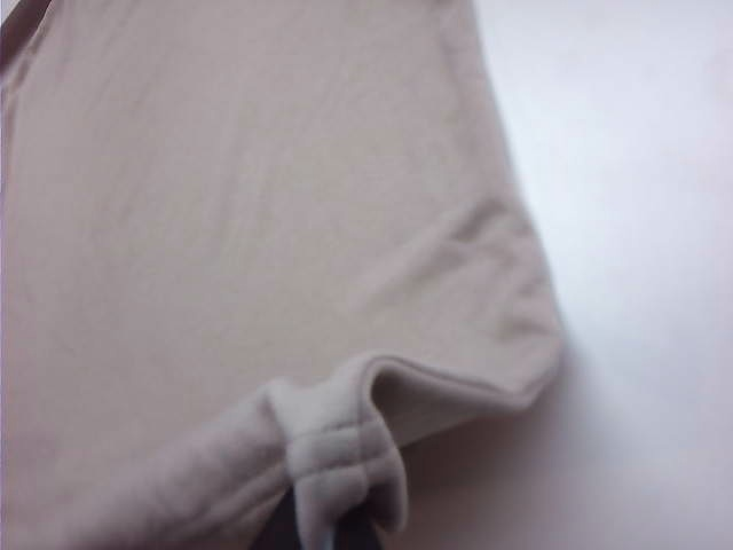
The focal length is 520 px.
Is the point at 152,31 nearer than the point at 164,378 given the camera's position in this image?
No

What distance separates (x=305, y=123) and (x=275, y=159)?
0.97 inches

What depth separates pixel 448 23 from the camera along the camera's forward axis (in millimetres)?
219

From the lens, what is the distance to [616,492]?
14.4cm

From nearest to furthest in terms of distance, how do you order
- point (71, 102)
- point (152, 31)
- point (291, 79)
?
point (291, 79) → point (152, 31) → point (71, 102)

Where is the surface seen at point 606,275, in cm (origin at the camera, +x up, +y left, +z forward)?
(-0.1, -7.1, 15.9)

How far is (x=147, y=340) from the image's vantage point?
302mm

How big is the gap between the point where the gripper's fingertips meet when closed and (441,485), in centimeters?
9.1

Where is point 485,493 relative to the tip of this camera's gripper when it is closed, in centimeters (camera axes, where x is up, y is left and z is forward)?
(-3.2, -4.4, 7.0)

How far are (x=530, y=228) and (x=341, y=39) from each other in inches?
5.75

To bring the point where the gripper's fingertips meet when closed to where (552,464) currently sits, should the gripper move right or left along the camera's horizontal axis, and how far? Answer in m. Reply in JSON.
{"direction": "right", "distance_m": 0.062}

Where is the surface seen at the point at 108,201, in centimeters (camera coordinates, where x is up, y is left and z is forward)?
(5.1, 18.9, 37.3)

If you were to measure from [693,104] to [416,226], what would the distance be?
98 mm

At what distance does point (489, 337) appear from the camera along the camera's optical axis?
0.176 meters

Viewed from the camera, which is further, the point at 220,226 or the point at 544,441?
the point at 220,226

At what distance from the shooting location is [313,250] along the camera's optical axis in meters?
0.237

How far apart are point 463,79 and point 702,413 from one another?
0.471ft

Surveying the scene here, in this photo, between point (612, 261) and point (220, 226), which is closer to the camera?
point (612, 261)

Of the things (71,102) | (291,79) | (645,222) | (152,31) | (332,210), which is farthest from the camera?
(71,102)

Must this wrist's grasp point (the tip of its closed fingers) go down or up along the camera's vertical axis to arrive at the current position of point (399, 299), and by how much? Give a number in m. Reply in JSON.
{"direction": "up", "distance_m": 0.027}

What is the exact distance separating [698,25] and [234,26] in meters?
0.259

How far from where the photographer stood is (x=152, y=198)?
336mm

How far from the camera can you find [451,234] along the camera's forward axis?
19.5 centimetres

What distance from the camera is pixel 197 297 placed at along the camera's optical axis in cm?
28.3

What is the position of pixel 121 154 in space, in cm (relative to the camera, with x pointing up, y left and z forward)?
(8.6, 18.1, 37.7)

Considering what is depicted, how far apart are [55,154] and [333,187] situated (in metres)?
0.343

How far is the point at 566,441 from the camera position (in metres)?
0.155
